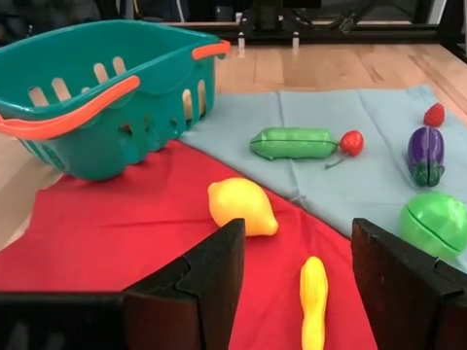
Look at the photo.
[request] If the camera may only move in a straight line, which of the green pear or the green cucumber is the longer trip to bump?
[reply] the green cucumber
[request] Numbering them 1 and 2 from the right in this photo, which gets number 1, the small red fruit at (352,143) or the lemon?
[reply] the small red fruit
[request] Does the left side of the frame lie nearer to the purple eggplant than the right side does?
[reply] no
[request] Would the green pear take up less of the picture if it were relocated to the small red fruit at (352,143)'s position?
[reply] yes
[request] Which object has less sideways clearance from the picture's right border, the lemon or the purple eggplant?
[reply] the purple eggplant
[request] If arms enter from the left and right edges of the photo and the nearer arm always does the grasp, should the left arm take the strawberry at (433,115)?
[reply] no
